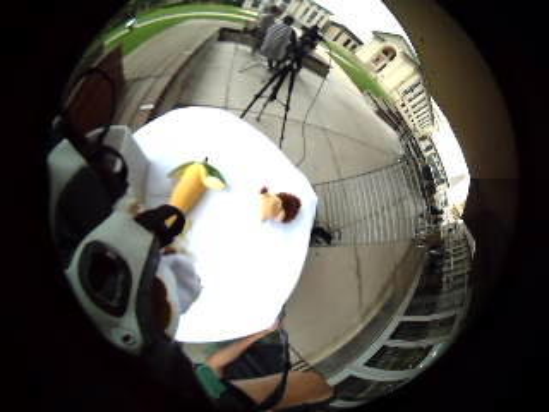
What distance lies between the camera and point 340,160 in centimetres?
192.1

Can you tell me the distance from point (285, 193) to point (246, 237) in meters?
0.181

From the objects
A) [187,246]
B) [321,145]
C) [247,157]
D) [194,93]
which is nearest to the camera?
[187,246]

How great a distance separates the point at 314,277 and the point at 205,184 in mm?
1522

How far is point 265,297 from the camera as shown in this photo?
1.065ft

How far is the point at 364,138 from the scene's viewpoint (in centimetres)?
255.4

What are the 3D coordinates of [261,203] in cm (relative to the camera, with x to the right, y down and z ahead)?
(-4.6, 1.4, 34.5)

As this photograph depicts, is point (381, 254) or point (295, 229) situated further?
point (381, 254)

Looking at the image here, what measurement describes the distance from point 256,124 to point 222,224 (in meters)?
1.449

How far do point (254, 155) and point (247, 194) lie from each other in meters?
0.146

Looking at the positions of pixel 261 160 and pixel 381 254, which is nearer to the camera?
pixel 261 160

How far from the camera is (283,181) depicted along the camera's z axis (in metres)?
0.463

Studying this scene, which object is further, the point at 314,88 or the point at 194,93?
the point at 314,88

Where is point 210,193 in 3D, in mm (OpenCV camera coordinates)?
(-201, -15, 354)

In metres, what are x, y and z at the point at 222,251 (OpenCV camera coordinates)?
(-0.158, 0.149, 0.328)

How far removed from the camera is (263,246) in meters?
0.377

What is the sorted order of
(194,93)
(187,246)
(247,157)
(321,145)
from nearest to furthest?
(187,246) → (247,157) → (194,93) → (321,145)

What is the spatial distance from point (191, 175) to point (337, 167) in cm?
195.2

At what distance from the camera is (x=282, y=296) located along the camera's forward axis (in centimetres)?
33.9

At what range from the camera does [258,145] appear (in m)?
0.451

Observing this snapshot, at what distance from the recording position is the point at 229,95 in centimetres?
129.3

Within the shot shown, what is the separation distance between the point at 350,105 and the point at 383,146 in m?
1.532

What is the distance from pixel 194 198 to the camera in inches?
12.21
